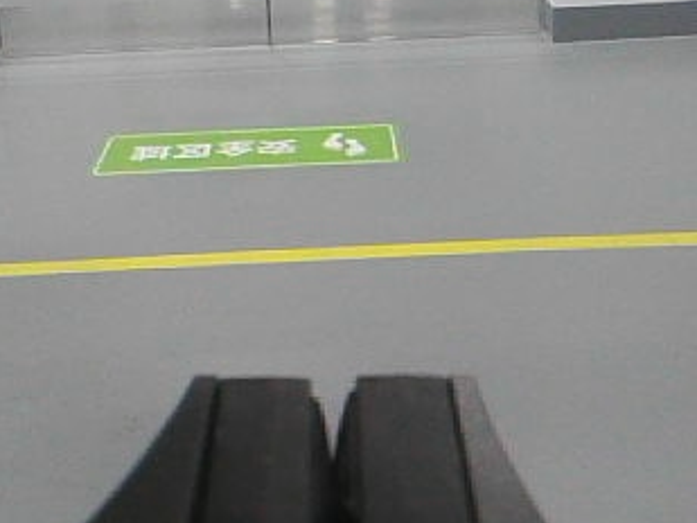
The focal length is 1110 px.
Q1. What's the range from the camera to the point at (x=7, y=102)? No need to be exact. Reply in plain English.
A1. 3.2m or so.

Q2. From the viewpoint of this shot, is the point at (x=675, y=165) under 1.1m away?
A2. No

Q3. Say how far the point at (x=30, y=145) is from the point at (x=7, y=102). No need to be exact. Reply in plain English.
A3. About 0.4m, straight-line.

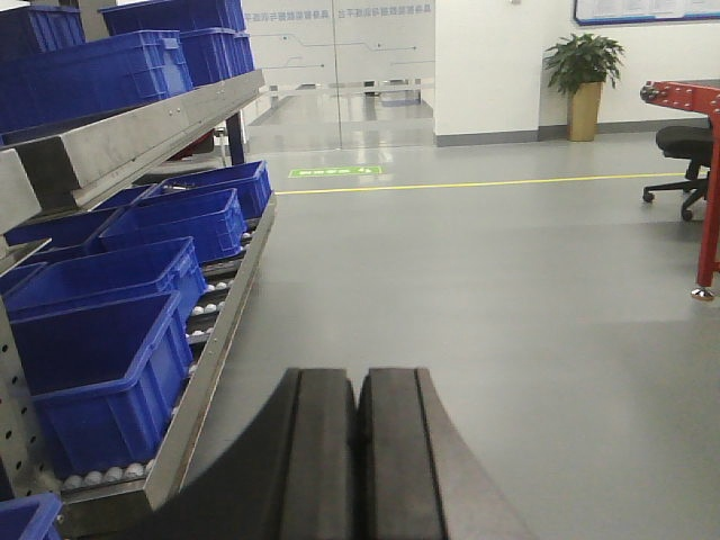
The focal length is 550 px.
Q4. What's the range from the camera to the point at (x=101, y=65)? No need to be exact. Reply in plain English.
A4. 1.2m or so.

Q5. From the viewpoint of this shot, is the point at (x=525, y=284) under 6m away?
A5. Yes

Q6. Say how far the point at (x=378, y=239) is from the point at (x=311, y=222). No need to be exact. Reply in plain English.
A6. About 0.5m, straight-line.

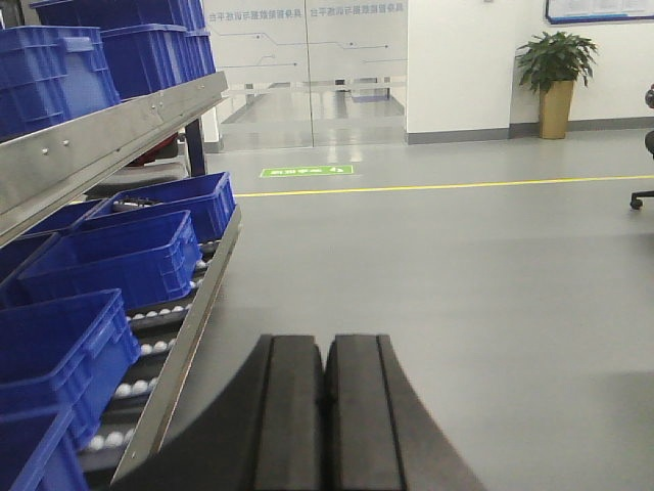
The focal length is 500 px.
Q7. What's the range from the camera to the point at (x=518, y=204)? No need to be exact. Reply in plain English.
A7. 3.1m or so.

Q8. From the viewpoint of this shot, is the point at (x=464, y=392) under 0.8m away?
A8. No

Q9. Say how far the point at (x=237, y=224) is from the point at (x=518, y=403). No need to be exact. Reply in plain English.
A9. About 1.2m, straight-line.

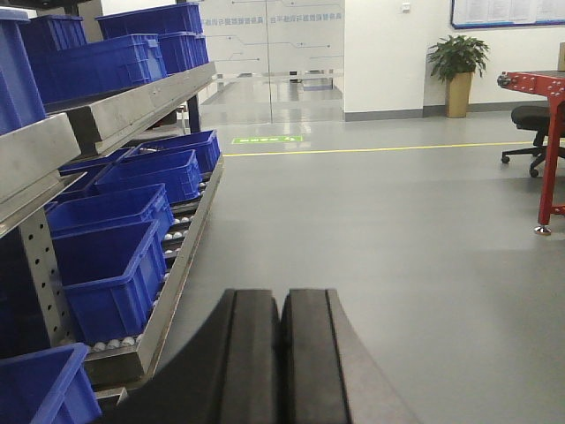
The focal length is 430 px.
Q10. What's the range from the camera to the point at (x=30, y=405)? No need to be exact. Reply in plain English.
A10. 0.8m or so.

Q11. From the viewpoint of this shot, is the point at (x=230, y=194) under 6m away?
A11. Yes

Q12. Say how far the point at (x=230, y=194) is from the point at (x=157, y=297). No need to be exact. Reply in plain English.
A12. About 1.9m, straight-line.

